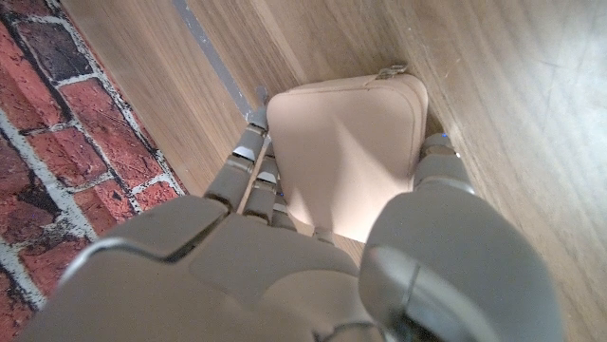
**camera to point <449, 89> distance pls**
5.0 inches

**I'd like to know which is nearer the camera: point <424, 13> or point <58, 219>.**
Point <424, 13>

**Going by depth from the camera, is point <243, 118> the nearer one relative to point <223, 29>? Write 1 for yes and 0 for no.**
0

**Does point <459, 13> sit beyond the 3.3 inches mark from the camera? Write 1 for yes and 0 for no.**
1

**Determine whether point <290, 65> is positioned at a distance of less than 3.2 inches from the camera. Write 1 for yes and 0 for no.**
0

